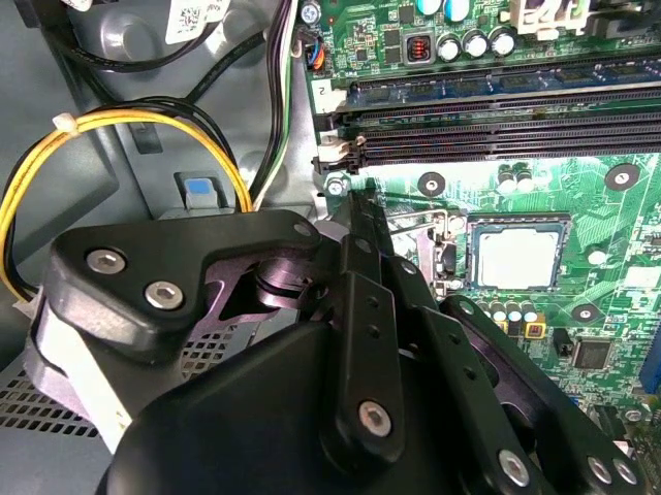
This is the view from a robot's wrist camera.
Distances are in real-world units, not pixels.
From point (474,36), how far is point (52,126)?
17.6 centimetres
I'd like to know how much farther point (474,36) is than point (178,248) from where the camera is.
5.2 centimetres
Depth of point (129,395) from the viewer?
6.5 centimetres
Judging from the image, how far is point (129,395) from point (178,248)?
3.1 centimetres
Between point (427,155) and point (634,310), which is at greater depth?
point (634,310)
Depth reading at point (220,53)?
17.7 centimetres
What's the distance from my viewpoint to point (52,126)?
17.7 centimetres
Using depth, how far is point (427,155) from point (634,310)?
13.2 centimetres
